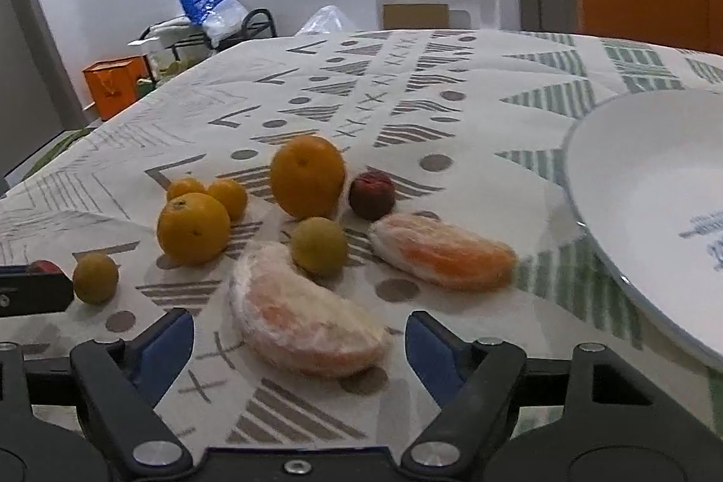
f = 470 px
Plotting raw top-origin pixel (x, y) centers on a standard y-up chart, which point sits nearer the chart's top, the small red fruit seen at (373, 193) or the peeled fruit segment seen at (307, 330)?
=> the peeled fruit segment
If someone viewed this photo upside down, would the yellow-green fruit seen at (317, 241) look lower than the peeled fruit segment to them?
=> yes
